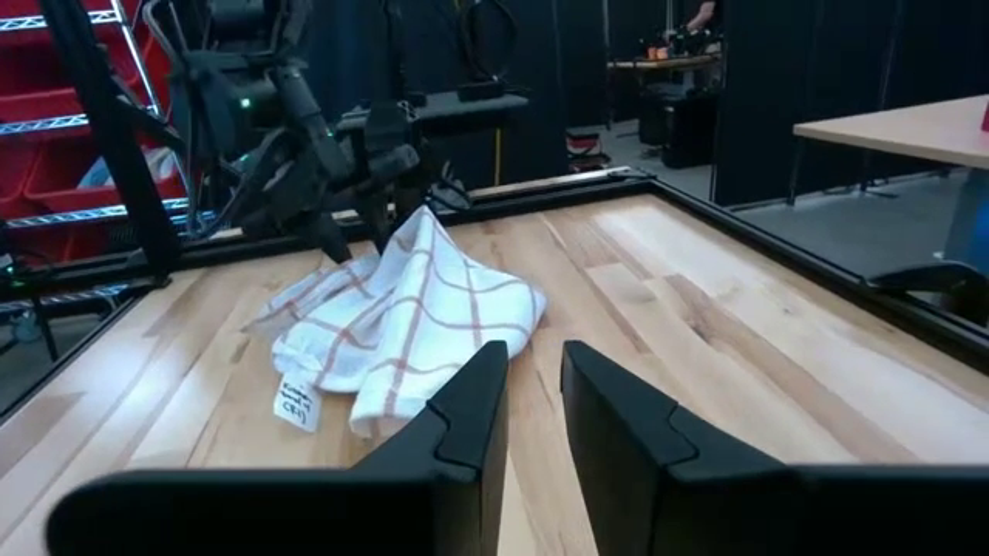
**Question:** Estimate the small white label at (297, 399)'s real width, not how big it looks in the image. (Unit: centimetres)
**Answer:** 3.5 centimetres

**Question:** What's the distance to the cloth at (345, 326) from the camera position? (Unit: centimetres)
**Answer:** 43.6 centimetres

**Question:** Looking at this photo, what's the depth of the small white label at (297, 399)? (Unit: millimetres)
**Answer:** 389 millimetres

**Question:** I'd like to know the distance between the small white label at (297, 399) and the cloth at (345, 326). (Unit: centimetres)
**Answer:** 7.4 centimetres

